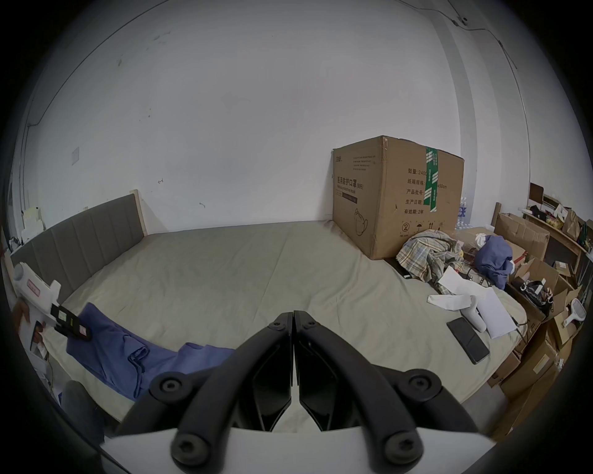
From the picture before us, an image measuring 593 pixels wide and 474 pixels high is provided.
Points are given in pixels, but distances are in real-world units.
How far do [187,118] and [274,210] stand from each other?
36.17 inches

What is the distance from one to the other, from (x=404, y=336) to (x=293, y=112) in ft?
4.027

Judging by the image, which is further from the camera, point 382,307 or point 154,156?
point 154,156

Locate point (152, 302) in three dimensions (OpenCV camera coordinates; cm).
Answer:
(-47.8, 21.8, 42.5)

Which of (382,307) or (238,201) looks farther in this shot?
(238,201)

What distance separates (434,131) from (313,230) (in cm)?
136.5

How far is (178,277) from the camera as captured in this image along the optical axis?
574 mm

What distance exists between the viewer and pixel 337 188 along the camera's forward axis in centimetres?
107.0

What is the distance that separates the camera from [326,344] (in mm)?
69

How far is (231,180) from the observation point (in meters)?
1.070

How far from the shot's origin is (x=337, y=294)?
49.8 cm

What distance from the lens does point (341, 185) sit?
38.62 inches

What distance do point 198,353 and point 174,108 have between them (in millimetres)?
1426

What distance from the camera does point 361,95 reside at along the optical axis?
2.939 feet

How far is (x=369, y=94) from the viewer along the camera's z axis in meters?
0.890

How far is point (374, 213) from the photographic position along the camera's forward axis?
2.136 feet

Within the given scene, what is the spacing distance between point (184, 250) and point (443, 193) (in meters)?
1.296

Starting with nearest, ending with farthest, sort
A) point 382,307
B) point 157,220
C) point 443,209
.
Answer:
point 382,307
point 443,209
point 157,220

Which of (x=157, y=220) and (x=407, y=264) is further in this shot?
(x=157, y=220)

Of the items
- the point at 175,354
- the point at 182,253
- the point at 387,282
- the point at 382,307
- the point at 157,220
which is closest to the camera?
the point at 175,354

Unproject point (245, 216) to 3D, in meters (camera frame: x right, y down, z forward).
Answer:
(-0.351, -0.141, 1.166)

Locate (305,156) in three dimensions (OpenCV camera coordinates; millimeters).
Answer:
(56, -520, 1059)

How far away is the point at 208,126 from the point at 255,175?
48.5 cm
